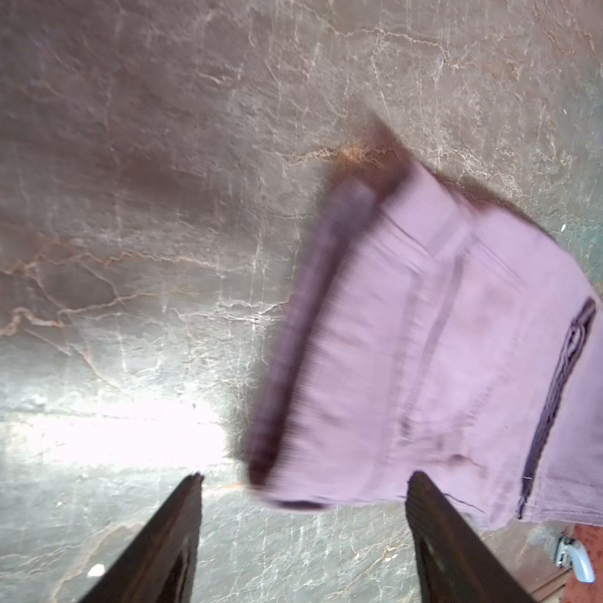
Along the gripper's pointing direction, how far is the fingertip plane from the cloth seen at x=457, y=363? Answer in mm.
136 mm.

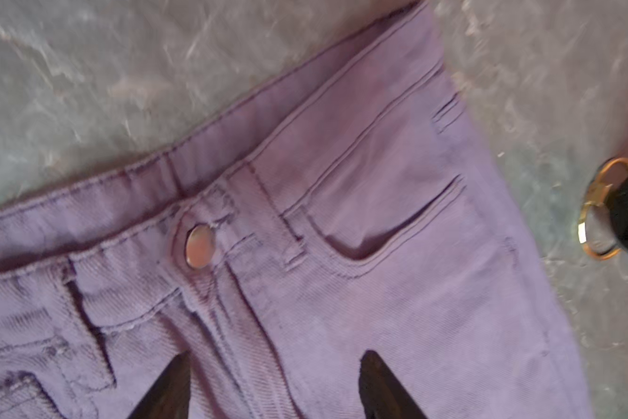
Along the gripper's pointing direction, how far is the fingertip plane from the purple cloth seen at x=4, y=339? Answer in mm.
32 mm.

